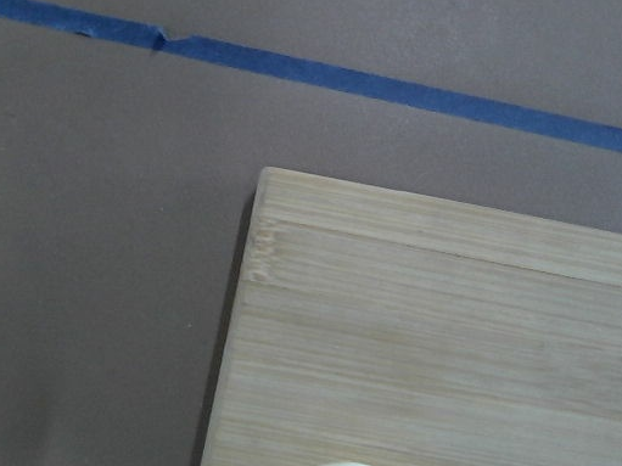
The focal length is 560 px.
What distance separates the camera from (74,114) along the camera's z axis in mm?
207

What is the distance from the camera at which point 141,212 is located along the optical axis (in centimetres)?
20.3

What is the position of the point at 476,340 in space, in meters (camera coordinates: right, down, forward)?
(0.057, 0.037, 0.195)

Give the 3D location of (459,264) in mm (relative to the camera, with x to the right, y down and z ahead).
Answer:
(52, 11, 200)

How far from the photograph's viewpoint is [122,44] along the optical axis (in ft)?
0.705

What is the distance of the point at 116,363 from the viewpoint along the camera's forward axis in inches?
7.57

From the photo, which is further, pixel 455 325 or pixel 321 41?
pixel 321 41

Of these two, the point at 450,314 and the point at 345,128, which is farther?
the point at 345,128

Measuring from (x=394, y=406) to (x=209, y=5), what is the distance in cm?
16.6

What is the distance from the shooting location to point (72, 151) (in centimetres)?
20.5

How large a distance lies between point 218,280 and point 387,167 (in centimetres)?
7.7

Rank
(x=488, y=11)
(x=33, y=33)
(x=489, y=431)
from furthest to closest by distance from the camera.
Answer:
(x=488, y=11), (x=33, y=33), (x=489, y=431)

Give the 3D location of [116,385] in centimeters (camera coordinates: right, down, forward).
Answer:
(-6.8, 5.3, 19.1)

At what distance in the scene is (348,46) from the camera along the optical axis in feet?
0.740

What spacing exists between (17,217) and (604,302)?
21.1 cm

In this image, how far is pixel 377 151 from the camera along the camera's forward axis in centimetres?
21.8

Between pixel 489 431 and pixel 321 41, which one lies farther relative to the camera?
pixel 321 41

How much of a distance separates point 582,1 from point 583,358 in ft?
0.482

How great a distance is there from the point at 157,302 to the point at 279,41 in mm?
111

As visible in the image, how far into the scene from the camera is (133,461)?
186 millimetres

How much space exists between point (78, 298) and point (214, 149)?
73mm

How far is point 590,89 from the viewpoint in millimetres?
234

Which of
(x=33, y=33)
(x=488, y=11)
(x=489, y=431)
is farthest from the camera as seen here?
(x=488, y=11)
